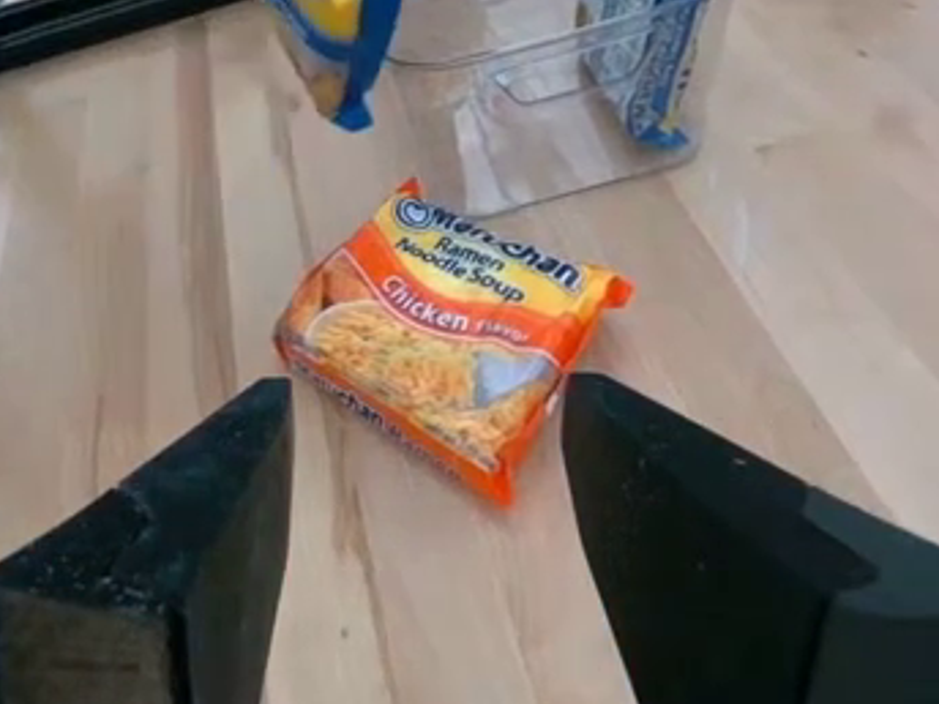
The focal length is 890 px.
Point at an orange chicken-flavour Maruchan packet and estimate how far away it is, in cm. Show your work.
Pixel: (440, 317)
Edges: (384, 427), (495, 236)
Span in pixels = √((495 - 384)² + (427 - 236)²) = 221 px
Actual span ≈ 10.1 cm
Depth = focal length × actual span / span in pixels = 890 × 10.1 / 221 = 40.7 cm
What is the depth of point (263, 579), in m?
0.086
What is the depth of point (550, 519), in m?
0.341
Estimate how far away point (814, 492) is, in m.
0.074
